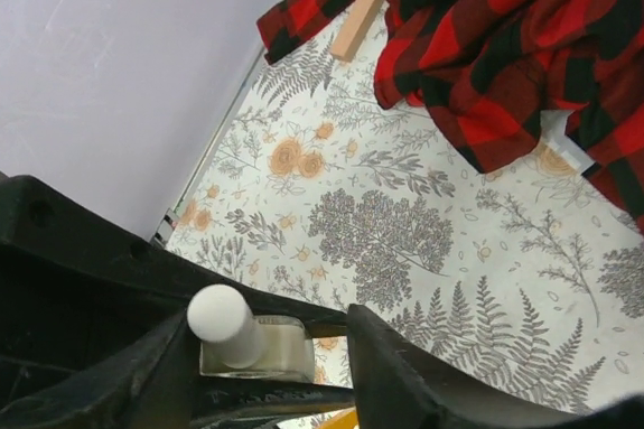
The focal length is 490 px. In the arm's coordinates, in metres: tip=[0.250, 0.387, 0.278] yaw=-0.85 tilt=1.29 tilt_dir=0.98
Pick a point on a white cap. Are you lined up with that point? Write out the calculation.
White cap: at (222, 323)
Going straight down, the gripper lands at: (288, 319)
Gap right in the image ≈ 0.005 m (measured parallel to the ground, though from here the point appears left of the landing spot)
Gap up in the image ≈ -0.007 m
Image right, in the arm's axes = (cos(yaw), sin(yaw)) = (cos(-0.85), sin(-0.85)) = (0.660, -0.751)
Image up, in the arm's axes = (-sin(yaw), cos(yaw)) = (0.751, 0.660)
Move = gap right × image right + gap up × image up = 0.005 × (0.660, -0.751) + (-0.007) × (0.751, 0.660) = (-0.002, -0.008) m
Goal = tip + move = (0.250, 0.387) + (-0.002, -0.008) = (0.248, 0.379) m
Distance to move = √((-0.002)² + (-0.008)²) = 0.008 m
Lined up (within 0.02 m)? 0.008 < 0.02, so yes
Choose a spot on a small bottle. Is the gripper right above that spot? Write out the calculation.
Small bottle: at (254, 346)
Going straight down, the gripper lands at: (288, 319)
Gap right in the image ≈ -0.001 m
Gap up in the image ≈ -0.010 m
Image right, in the arm's axes = (cos(yaw), sin(yaw)) = (cos(-0.85), sin(-0.85)) = (0.660, -0.751)
Image up, in the arm's axes = (-sin(yaw), cos(yaw)) = (0.751, 0.660)
Move = gap right × image right + gap up × image up = -0.001 × (0.660, -0.751) + (-0.010) × (0.751, 0.660) = (-0.008, -0.006) m
Goal = tip + move = (0.250, 0.387) + (-0.008, -0.006) = (0.242, 0.381) m
Distance to move = √((-0.008)² + (-0.006)²) = 0.010 m
Lined up (within 0.02 m)? 0.010 < 0.02, so yes
